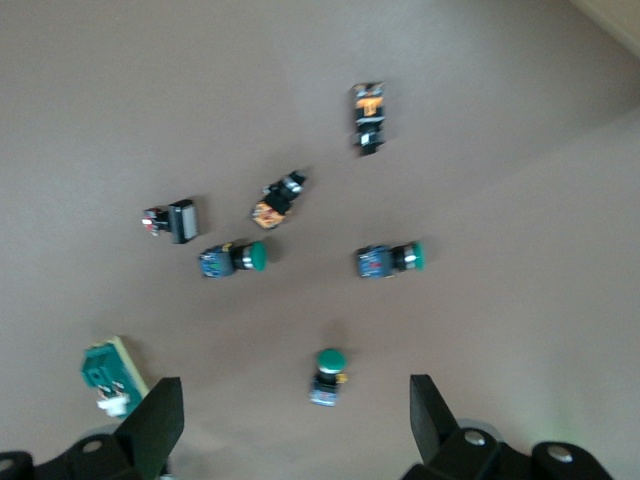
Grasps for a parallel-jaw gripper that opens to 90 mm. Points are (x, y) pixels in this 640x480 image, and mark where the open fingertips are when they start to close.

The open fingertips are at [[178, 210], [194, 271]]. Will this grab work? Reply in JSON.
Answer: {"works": false, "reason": "finger_hits_object"}

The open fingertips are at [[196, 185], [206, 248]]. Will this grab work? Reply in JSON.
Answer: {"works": false, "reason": "slips"}

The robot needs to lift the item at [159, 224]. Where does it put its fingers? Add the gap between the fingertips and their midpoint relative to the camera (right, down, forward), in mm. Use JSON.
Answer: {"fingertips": [[141, 212], [202, 227]], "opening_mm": 79, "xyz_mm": [-191, -28, 489]}

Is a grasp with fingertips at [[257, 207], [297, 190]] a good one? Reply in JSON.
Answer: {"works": false, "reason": "too_narrow"}

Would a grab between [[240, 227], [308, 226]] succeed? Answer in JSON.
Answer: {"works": false, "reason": "slips"}

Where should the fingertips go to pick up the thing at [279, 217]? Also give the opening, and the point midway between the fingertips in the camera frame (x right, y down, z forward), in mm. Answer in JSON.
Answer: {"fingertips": [[259, 182], [300, 209]], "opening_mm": 59, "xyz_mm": [-52, -56, 476]}

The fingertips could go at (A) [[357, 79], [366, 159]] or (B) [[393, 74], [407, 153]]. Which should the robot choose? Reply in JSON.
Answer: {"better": "A", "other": "misses"}

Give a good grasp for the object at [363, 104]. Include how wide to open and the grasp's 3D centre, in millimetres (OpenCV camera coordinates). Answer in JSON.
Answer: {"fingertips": [[346, 122], [390, 117]], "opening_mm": 50, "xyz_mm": [53, -139, 442]}

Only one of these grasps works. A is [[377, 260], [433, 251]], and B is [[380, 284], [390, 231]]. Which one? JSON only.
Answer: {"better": "B", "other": "finger_hits_object"}

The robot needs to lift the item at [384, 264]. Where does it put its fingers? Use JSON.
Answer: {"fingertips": [[354, 263], [424, 249]]}

